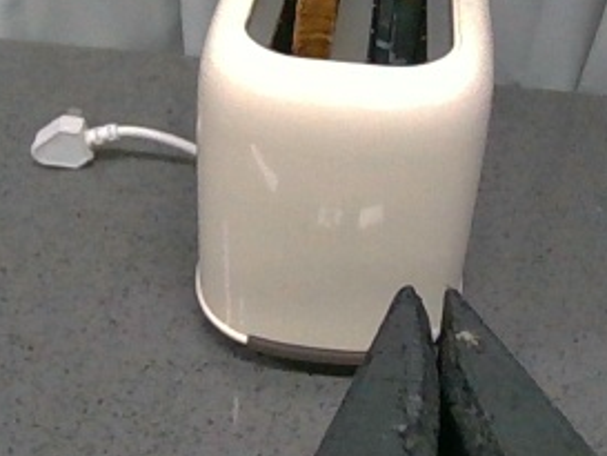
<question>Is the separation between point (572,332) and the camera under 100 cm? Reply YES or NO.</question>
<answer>YES.</answer>
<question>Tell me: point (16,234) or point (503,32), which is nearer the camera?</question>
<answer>Point (16,234).</answer>
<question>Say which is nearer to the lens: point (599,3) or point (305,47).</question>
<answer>Point (305,47).</answer>
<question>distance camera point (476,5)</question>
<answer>Roughly 41.1 cm.</answer>
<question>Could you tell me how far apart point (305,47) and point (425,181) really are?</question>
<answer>Roughly 7.5 cm.</answer>
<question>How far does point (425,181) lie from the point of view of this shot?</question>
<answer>Roughly 37.3 cm.</answer>
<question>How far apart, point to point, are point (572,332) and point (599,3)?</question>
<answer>Roughly 27.4 cm.</answer>
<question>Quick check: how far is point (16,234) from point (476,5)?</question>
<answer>Roughly 29.1 cm.</answer>
